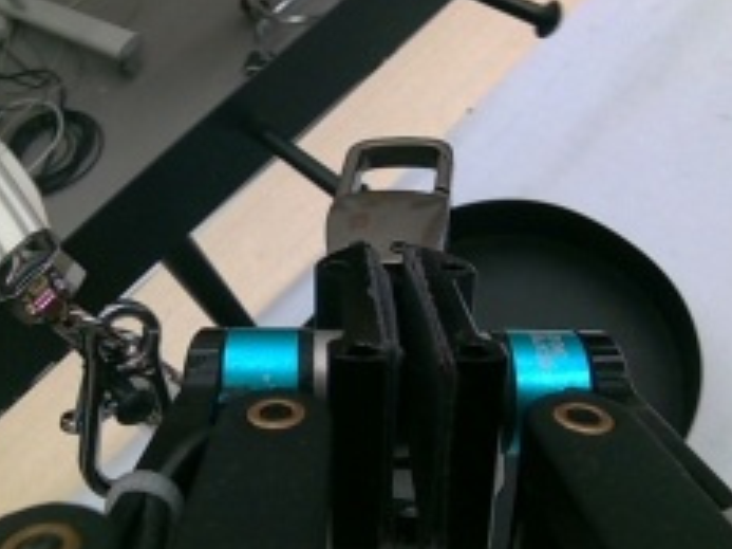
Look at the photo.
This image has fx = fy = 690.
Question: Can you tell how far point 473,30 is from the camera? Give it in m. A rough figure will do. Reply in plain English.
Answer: The estimated depth of point 473,30 from the camera is 0.45 m.

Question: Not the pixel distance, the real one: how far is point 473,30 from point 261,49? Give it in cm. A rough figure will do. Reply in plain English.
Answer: Point 473,30 and point 261,49 are 100 cm apart.

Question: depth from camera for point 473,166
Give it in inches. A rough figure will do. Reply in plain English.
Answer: The distance between the lens and point 473,166 is 15 in.

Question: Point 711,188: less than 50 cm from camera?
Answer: yes

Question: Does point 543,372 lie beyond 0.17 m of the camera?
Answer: no

